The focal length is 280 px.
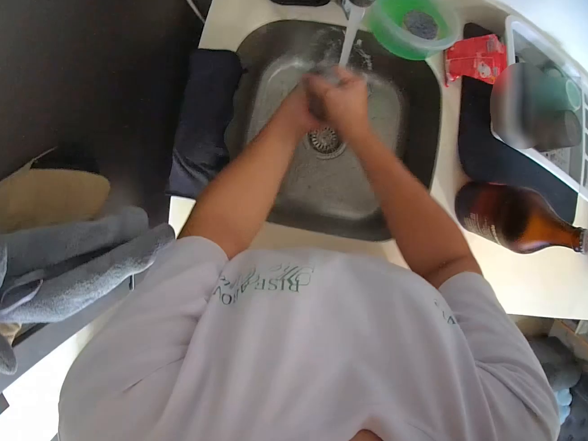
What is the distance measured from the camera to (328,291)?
20.9 cm

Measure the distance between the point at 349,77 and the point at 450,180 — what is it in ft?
0.804

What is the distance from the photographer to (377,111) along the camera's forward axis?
648 millimetres

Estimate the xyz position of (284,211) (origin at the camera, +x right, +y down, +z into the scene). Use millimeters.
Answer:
(-21, -22, 647)

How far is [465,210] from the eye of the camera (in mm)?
397

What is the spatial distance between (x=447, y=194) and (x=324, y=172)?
0.302 meters

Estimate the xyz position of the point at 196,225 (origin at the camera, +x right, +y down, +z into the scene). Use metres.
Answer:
(-0.115, 0.005, 0.315)

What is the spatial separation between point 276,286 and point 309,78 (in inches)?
11.69

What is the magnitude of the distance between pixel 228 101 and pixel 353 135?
0.247m

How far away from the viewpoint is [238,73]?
46.3cm

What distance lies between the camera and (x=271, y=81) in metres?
0.604

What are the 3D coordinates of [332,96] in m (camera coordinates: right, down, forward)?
(0.053, -0.165, 0.341)

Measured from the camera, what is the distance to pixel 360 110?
1.135 feet

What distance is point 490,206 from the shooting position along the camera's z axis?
0.333 metres

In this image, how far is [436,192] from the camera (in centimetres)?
43.7

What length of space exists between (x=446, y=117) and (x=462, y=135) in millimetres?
43

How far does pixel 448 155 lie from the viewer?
1.380 feet
